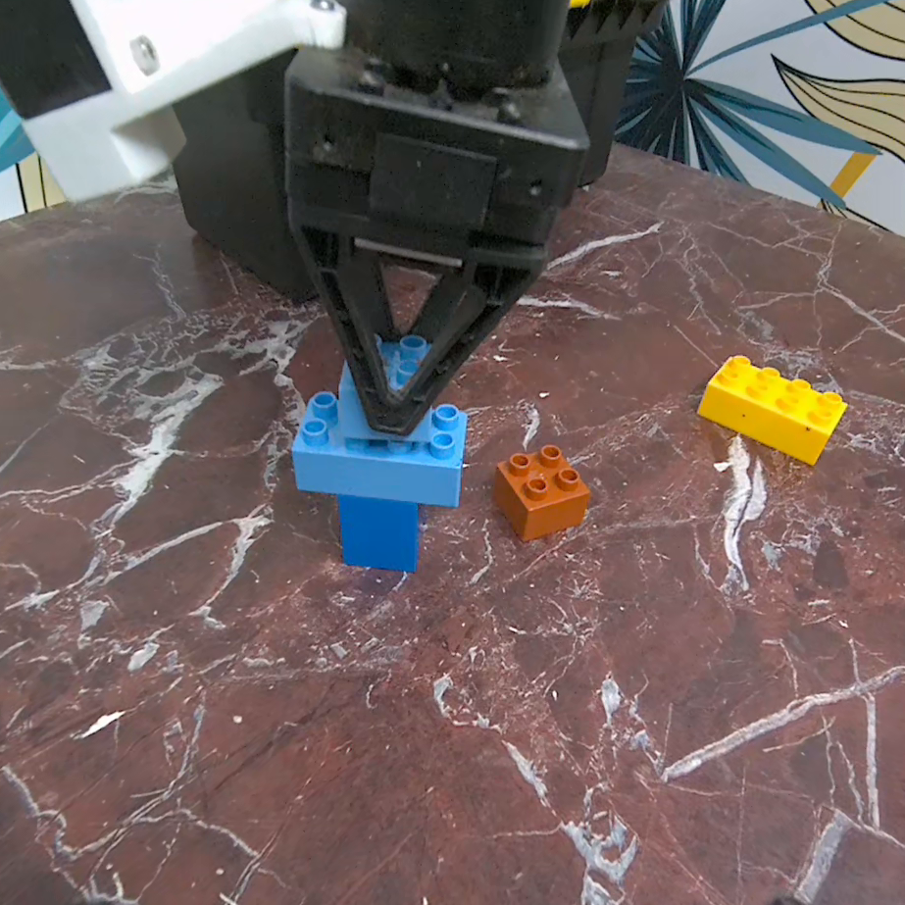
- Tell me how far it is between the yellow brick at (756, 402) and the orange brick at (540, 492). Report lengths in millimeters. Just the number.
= 141
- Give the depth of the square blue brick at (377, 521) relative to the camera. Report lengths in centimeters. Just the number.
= 27
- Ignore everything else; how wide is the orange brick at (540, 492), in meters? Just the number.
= 0.04
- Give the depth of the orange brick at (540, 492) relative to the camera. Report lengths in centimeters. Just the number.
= 29
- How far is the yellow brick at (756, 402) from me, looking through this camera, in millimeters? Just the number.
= 342
